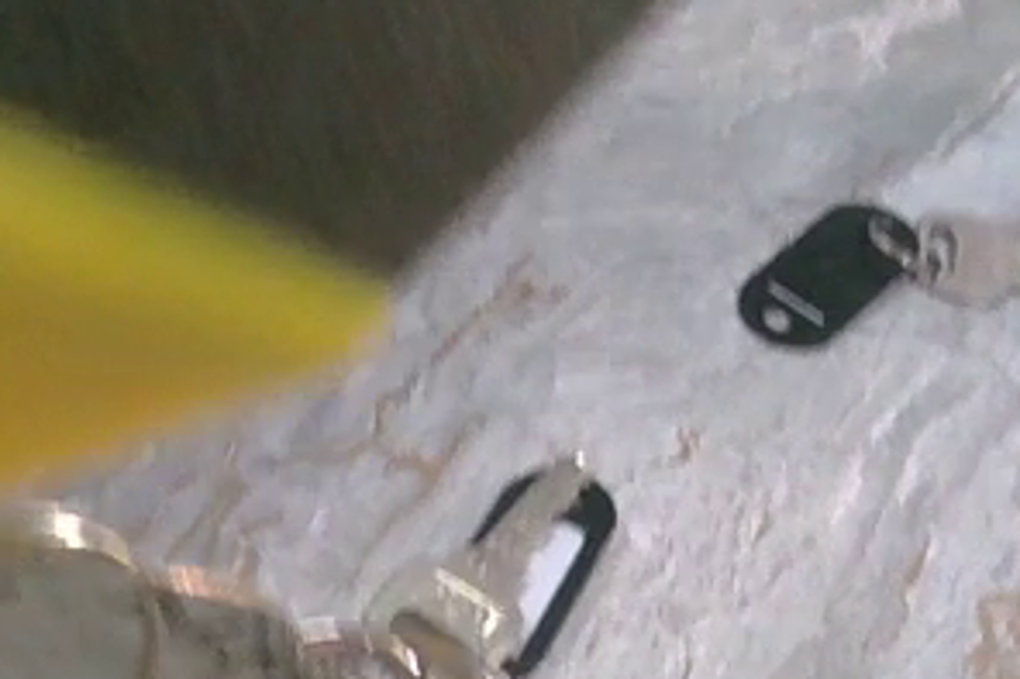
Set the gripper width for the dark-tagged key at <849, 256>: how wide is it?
Close to 2.1 centimetres.

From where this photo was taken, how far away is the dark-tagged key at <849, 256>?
Depth: 28.9 centimetres.

